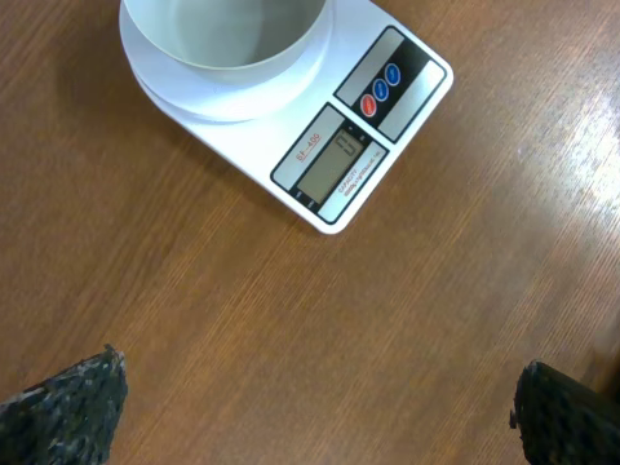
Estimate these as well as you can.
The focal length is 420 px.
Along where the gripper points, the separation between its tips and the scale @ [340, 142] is 21.9 cm.
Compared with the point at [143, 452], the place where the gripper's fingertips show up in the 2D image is higher.
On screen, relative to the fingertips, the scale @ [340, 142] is higher.
